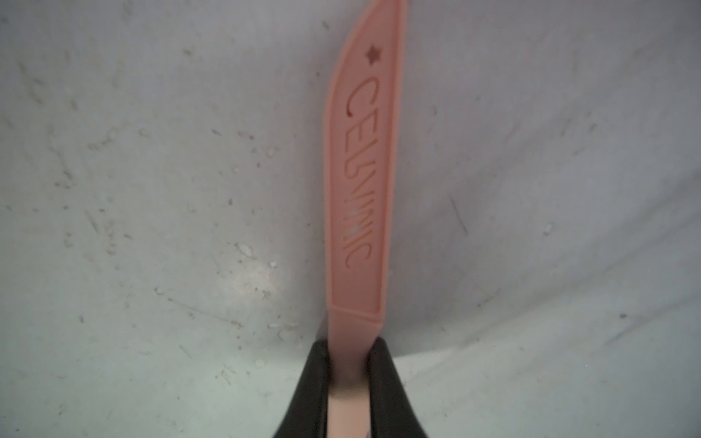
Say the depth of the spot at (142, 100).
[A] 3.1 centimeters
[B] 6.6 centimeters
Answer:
B
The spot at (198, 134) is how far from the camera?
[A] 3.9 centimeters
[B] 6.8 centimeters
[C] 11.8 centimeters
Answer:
B
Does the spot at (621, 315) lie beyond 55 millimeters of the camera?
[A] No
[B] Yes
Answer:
B
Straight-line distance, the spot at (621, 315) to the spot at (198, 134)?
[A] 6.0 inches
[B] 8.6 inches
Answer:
A
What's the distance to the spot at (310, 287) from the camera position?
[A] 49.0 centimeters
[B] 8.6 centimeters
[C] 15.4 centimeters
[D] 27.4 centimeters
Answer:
B
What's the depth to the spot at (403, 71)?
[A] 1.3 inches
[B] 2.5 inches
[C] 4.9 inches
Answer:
B
